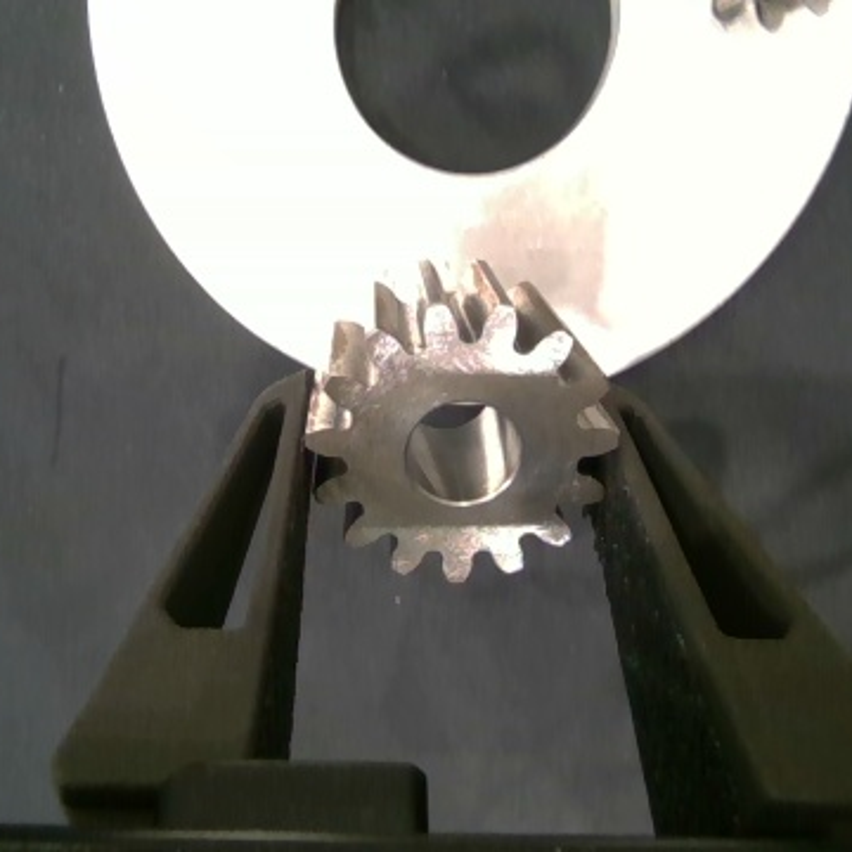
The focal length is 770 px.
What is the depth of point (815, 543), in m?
0.173
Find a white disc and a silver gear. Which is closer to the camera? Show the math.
White disc: pixel (635, 221), depth ≈ 14.5 cm
Silver gear: pixel (457, 486), depth ≈ 10.9 cm
Comparison: 10.9 < 14.5
Closer to the camera: silver gear
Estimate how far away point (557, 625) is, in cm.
18.0
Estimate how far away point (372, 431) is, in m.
0.101
